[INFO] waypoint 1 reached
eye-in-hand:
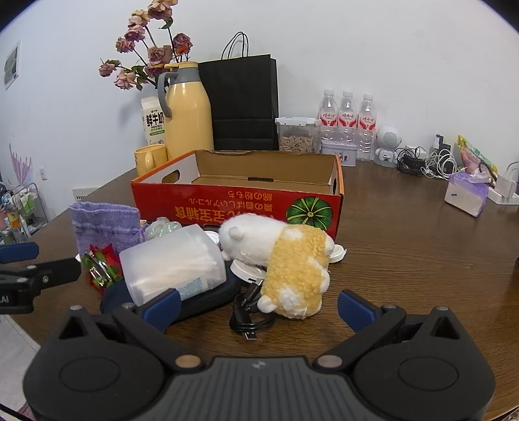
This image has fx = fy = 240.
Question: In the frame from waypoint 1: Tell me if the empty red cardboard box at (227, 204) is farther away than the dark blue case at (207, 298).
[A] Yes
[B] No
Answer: A

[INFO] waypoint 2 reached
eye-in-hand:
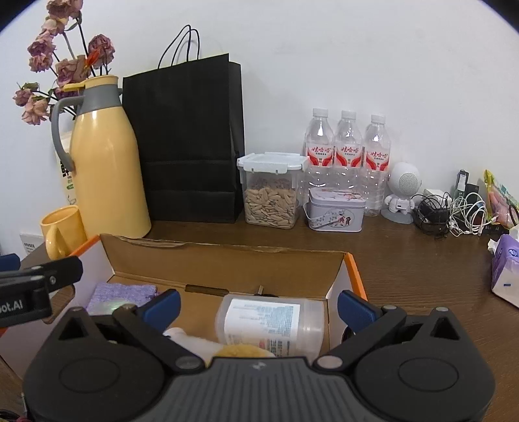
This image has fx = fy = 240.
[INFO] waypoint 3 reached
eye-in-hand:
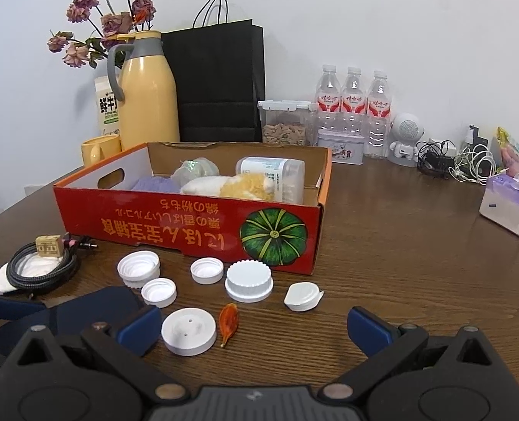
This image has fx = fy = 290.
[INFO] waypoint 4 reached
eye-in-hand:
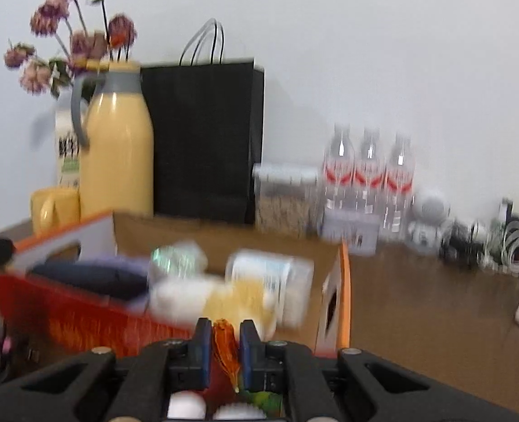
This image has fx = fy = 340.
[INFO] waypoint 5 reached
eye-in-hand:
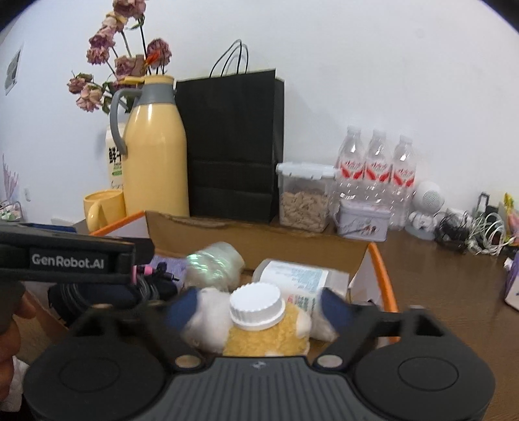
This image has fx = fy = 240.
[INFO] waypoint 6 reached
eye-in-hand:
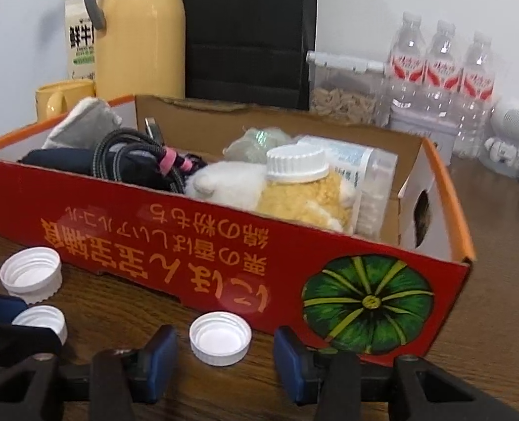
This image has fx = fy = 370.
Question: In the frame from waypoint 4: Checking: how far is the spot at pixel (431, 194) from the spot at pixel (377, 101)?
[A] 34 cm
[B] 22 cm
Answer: B

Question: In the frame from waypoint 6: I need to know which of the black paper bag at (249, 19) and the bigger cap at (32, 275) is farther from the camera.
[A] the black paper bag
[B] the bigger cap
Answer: A

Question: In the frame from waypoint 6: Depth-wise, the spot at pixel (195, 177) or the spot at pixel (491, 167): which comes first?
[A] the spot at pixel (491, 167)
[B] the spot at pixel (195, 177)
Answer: B

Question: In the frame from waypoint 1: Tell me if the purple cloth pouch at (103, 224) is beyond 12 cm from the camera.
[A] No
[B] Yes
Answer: B

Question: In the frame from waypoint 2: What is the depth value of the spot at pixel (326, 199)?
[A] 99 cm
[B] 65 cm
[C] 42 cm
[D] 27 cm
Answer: C

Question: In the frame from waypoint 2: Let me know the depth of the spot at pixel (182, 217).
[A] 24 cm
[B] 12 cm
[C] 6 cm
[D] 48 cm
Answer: D

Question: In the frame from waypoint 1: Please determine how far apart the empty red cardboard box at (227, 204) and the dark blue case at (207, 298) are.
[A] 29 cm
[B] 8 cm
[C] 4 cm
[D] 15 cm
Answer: D

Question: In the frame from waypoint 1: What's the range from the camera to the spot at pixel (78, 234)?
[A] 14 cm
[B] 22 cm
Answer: B

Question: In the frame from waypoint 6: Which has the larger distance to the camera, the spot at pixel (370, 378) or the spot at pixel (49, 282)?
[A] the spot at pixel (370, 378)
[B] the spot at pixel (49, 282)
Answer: B

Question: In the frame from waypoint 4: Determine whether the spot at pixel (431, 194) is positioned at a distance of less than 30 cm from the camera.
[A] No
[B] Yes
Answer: A

